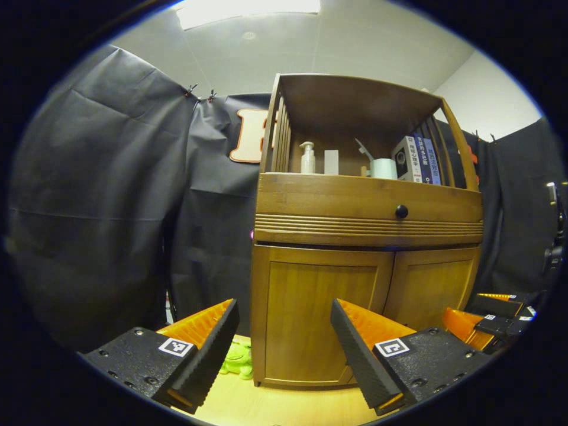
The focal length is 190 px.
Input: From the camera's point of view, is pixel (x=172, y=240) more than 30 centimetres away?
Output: yep
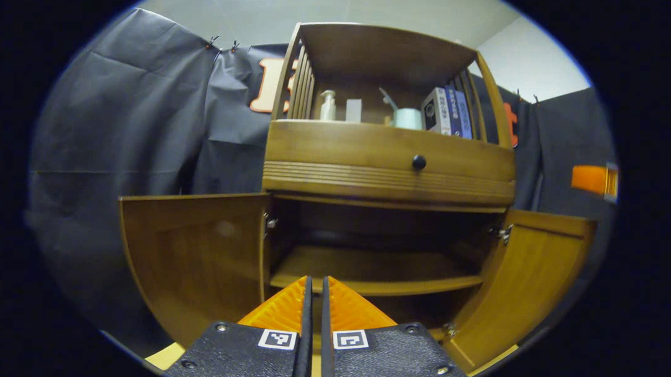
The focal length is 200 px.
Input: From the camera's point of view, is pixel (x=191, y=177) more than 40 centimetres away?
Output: yep
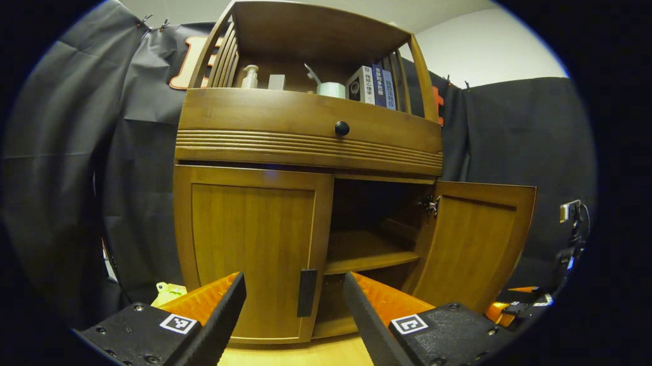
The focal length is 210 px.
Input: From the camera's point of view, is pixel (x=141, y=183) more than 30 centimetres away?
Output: yep
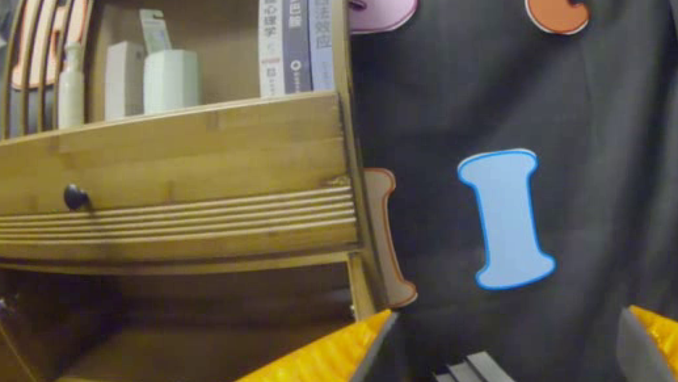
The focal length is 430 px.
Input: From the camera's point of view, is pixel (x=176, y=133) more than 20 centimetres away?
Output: yep
